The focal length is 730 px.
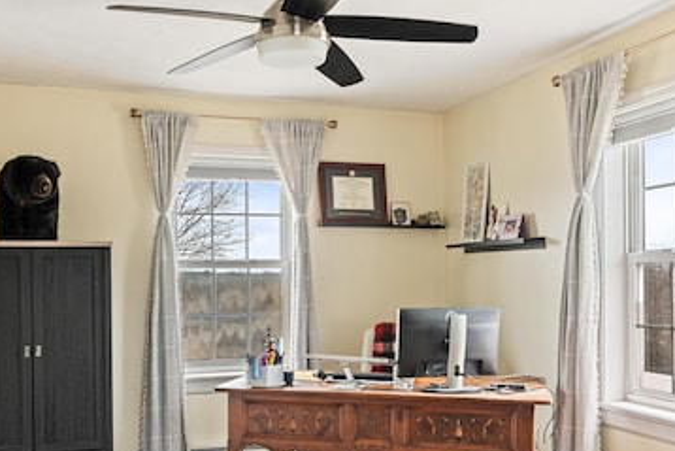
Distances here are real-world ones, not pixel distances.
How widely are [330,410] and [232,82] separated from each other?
2197 millimetres

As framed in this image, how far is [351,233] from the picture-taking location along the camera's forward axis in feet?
17.4

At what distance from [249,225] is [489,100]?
1.83 meters

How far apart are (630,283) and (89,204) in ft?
10.7

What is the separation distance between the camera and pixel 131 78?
14.8ft

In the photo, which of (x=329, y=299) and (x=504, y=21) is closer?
(x=504, y=21)

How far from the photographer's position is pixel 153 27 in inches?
141

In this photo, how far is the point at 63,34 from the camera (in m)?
3.70

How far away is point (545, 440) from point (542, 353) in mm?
504

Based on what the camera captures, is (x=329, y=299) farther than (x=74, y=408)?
Yes

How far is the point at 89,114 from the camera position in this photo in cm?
475

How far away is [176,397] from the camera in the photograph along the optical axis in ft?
15.2

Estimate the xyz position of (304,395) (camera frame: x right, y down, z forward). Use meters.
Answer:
(-0.16, 0.82, 3.51)

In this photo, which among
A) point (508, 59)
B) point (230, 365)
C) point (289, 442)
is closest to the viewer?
point (289, 442)

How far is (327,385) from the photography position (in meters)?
3.63

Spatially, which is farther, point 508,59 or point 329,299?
point 329,299

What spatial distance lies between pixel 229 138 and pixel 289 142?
41 cm

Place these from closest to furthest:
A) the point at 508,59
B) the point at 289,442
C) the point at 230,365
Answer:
the point at 289,442 → the point at 508,59 → the point at 230,365

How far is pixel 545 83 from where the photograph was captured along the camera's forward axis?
436 cm

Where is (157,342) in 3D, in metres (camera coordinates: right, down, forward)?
(-1.14, 0.74, 4.60)

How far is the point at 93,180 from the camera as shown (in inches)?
186

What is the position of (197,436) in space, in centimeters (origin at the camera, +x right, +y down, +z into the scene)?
(-94, 142, 482)

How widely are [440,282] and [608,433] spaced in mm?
2001
